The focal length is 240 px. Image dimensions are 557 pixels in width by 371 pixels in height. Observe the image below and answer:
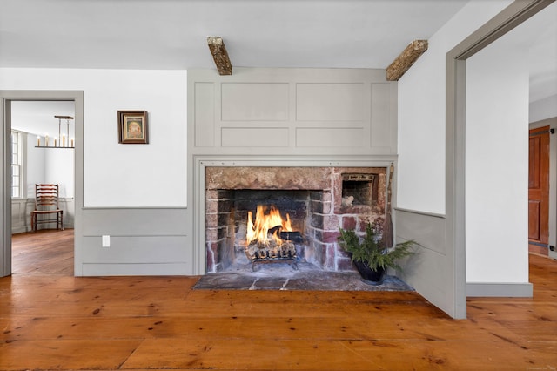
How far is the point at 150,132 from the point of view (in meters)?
2.67

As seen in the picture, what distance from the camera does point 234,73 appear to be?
2650mm

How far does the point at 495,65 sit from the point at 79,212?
437 cm

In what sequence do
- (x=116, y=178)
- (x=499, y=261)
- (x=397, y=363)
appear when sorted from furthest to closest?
(x=116, y=178), (x=499, y=261), (x=397, y=363)

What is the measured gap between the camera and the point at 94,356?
1.42 metres

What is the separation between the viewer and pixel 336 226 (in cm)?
274

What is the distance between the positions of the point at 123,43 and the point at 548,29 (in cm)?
370

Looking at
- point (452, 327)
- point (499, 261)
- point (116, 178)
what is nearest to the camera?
point (452, 327)

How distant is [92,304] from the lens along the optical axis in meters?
2.04

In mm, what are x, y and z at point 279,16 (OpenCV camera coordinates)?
(10, -1305, 1867)

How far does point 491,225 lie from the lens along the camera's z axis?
2.18 meters

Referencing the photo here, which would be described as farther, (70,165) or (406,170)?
(70,165)

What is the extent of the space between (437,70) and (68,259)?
15.8 ft

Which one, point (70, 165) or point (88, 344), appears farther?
point (70, 165)

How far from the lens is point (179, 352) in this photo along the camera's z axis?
1.46 m

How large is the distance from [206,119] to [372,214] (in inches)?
83.7

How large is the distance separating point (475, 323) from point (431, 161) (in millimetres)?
1272

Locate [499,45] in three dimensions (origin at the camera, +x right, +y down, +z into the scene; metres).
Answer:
(1.95, -1.23, 2.13)

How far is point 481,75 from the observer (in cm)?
217

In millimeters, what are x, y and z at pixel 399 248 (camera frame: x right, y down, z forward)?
(1170, 613, 2352)

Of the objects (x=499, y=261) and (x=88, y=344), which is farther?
(x=499, y=261)

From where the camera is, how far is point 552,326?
5.69 feet

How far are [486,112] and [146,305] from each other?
3389 millimetres
